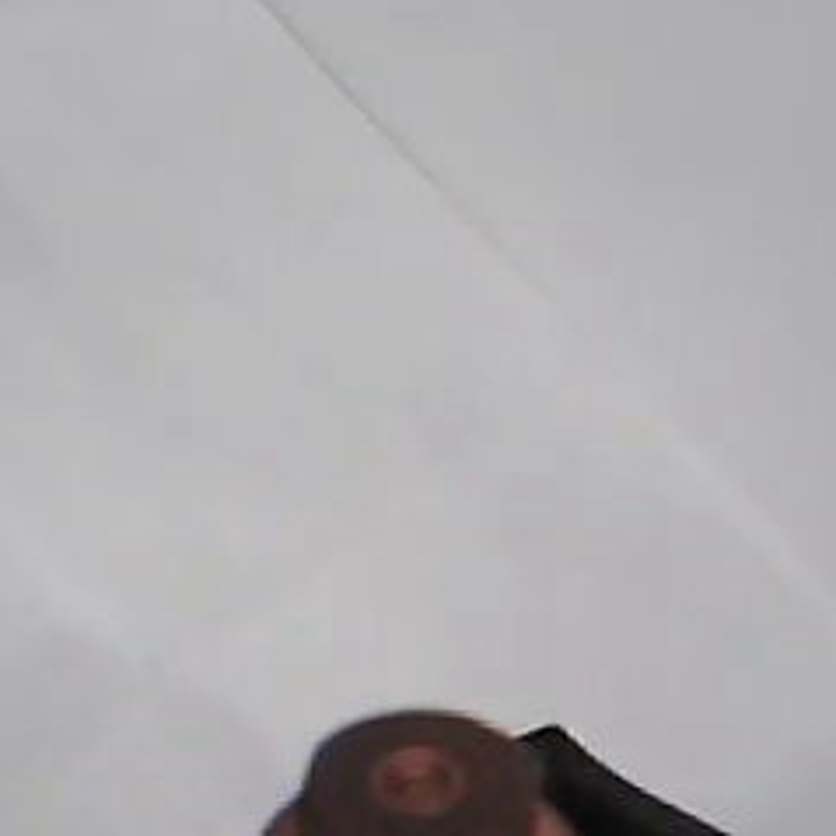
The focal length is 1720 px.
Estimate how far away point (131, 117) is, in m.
0.663
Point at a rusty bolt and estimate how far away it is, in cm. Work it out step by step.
Position in the image: (414, 809)
Edges: (295, 827), (536, 827)
Apparent span = 536 - 295 = 241 px
Actual span ≈ 1.3 cm
Distance from the camera = focal length × actual span / apparent span = 1720 × 1.3 / 241 = 9.3 cm
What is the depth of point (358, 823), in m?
0.093
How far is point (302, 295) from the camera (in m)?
0.661
